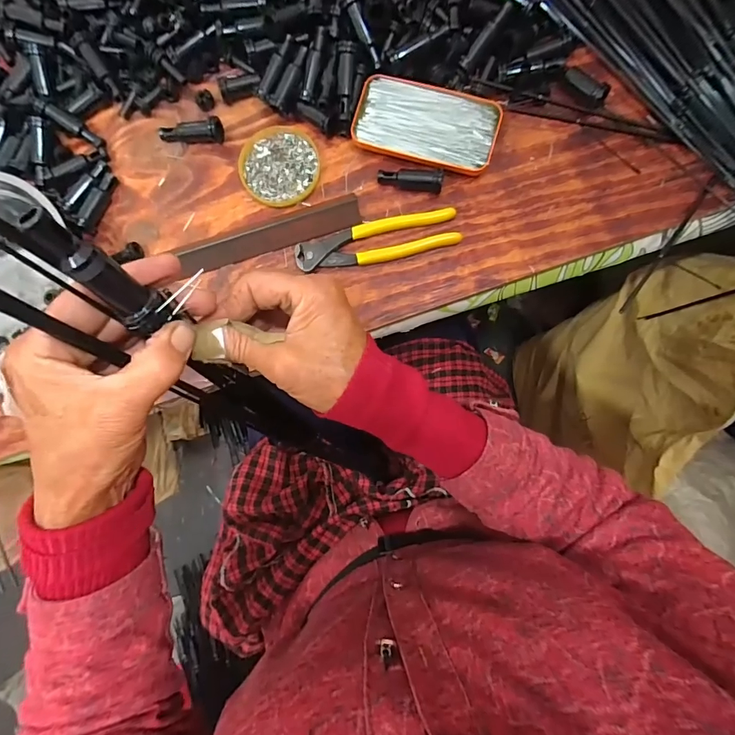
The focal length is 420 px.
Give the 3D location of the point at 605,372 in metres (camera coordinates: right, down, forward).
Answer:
(0.405, 0.009, 0.711)

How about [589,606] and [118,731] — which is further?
[118,731]

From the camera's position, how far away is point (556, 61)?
42.5cm

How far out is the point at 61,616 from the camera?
0.800ft

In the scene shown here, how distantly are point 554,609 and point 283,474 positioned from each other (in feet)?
1.110

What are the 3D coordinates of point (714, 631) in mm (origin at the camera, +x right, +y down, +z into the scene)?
(169, 128, 203)

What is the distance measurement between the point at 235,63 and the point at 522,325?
3.083ft

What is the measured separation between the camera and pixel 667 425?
58.1 cm

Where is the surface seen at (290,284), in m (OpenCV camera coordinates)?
(-0.045, -0.049, 0.246)

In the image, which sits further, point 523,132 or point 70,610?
point 523,132

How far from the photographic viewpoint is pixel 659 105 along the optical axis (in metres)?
0.428

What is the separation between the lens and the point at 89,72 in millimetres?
446

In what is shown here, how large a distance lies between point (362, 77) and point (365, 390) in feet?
1.181

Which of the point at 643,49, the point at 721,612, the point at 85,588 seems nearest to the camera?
the point at 721,612

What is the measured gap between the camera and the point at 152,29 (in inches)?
17.17

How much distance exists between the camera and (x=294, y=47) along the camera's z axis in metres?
0.428

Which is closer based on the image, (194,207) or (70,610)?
(70,610)

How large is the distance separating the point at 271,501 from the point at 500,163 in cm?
43.9

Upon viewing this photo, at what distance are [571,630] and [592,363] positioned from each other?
624 millimetres

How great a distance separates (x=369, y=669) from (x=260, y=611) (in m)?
0.296

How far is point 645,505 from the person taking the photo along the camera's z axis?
0.947ft

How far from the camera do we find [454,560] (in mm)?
306

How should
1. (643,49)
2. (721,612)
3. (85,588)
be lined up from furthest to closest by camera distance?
(643,49) → (85,588) → (721,612)
